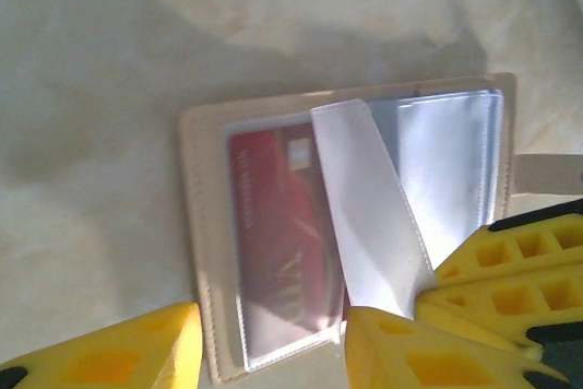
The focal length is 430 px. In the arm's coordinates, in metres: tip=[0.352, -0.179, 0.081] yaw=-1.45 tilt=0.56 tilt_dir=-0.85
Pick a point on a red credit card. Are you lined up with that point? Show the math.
Red credit card: at (277, 221)
Spot straight below the gripper: (189, 243)
Offset right in the image: about 0.034 m
Offset up in the image: about 0.005 m
Image right, in the arm's axes = (cos(yaw), sin(yaw)) = (cos(-1.45), sin(-1.45)) = (0.121, -0.993)
Image up, in the arm's axes = (-sin(yaw), cos(yaw)) = (0.993, 0.121)
Move = offset right * image right + offset up * image up = 0.034 * (0.121, -0.993) + 0.005 * (0.993, 0.121) = (0.009, -0.033) m
Goal = tip + move = (0.352, -0.179) + (0.009, -0.033) = (0.361, -0.212) m
Length of the move = sqrt(0.009^2 + (-0.033)^2) = 0.034 m
Lined up (within 0.02 m)? 0.034 >= 0.02, so no
